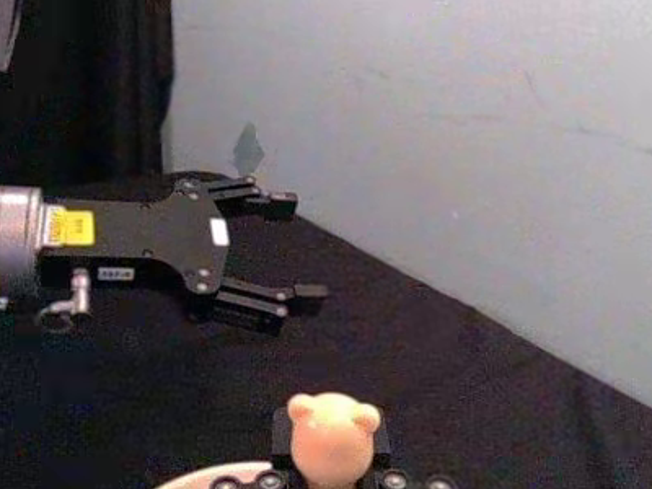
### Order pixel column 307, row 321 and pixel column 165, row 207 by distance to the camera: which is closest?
pixel column 165, row 207

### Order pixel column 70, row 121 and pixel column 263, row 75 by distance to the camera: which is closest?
pixel column 263, row 75

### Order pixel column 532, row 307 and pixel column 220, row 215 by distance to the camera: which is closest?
pixel column 220, row 215

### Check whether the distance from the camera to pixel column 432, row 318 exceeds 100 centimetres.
no

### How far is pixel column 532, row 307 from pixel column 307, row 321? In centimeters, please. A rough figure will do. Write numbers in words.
nineteen centimetres

